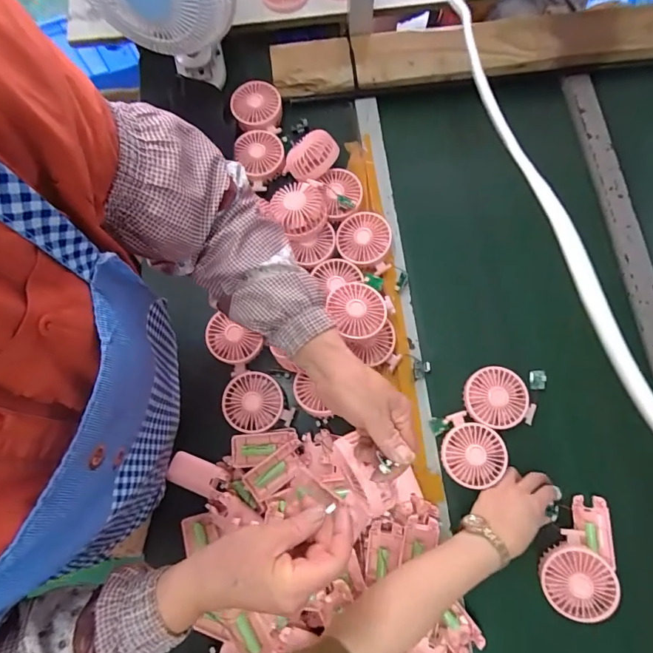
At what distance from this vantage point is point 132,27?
621 mm

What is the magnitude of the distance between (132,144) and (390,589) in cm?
50.3

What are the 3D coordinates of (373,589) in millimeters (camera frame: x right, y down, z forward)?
(53, 297, 470)

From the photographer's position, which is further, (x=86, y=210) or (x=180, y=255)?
(x=180, y=255)

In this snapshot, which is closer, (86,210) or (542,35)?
(86,210)

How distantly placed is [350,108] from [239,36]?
0.799ft

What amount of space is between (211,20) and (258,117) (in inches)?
6.52

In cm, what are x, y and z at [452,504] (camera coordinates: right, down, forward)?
(18.2, 25.8, 60.4)

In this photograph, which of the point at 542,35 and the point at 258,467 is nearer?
the point at 258,467

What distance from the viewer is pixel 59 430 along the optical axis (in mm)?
256

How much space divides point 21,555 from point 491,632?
2.267ft

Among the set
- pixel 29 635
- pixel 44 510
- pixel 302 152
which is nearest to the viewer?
pixel 44 510

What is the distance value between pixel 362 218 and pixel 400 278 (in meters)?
0.12

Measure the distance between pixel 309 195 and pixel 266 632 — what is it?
607 mm

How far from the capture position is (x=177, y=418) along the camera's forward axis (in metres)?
0.50

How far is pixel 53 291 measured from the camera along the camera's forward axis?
0.770 ft

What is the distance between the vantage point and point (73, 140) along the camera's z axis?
227 millimetres

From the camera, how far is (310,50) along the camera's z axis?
30.34 inches

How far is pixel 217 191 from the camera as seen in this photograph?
13.98 inches

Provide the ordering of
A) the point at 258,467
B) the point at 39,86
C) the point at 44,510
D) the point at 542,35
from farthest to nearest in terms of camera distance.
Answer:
the point at 542,35 → the point at 258,467 → the point at 44,510 → the point at 39,86

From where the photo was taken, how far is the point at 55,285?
0.776 ft

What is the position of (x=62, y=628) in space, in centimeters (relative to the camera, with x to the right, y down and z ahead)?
(-19.2, 22.0, 30.3)

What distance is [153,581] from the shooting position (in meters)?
0.31
